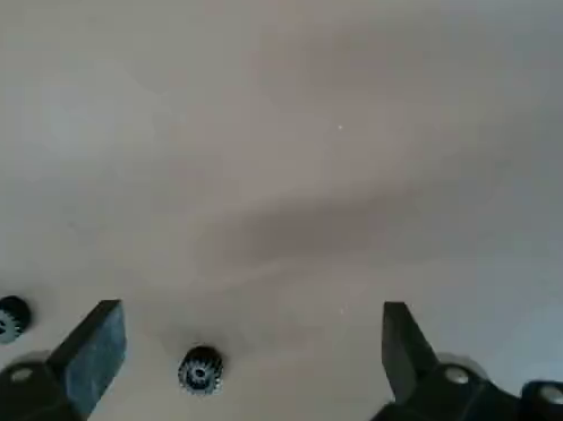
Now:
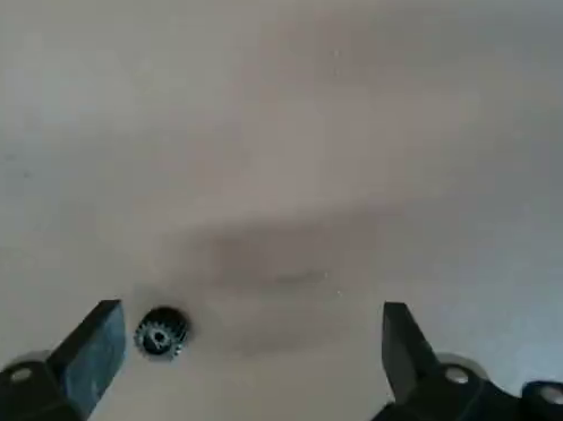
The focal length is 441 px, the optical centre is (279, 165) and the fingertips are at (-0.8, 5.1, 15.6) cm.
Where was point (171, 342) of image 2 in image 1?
[211, 377]
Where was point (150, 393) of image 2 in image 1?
out of view
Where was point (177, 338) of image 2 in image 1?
[215, 374]
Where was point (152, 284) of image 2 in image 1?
[190, 323]
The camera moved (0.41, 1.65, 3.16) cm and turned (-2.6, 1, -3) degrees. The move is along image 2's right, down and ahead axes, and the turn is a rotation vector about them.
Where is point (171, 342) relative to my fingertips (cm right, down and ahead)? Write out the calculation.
Match in image 1: (211, 377)
Lens distortion: small
Corrected for the turn = (211, 377) rotated by (2.6, -1, 3) degrees = (194, 350)
Disparity in x = 194 − 171 = 23 px
Pixels from centre = 194 − 279 = -85 px
Depth = (focal length × move right − pixels from centre × move ahead) ÷ disparity = (441 × 0.41 − (-85) × 3.16) ÷ 23 = (180.81 − (-268.6)) ÷ 23 = 449.41 ÷ 23 = 19.5 cm
Right of the camera = (x − centre x) × depth ÷ focal length = (171 − 279) × 19.5 ÷ 441 = -4.8 cm
Down from the camera = (y − centre y) × depth ÷ focal length = (342 − 165) × 19.5 ÷ 441 = 7.8 cm
Offset = (right, down, depth) − fingertips = (-4.8, 7.8, 19.5) − (-0.8, 5.1, 15.6) = (-4.0, 2.7, 3.9) cm
Would closing now pinch that exact spot? no
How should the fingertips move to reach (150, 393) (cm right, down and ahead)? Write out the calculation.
Match in image 1: out of view, so can't triangulate
Estimated depth ≈ 21.1 cm
Right of the camera ≈ -6.3 cm
Down from the camera ≈ 11.0 cm
Offset = (right, down, depth) − fingertips = (-6.3, 11.0, 21.1) − (-0.8, 5.1, 15.6) = (-5.5, 5.9, 5.5) cm
Would closing now pinch that exact spot? no
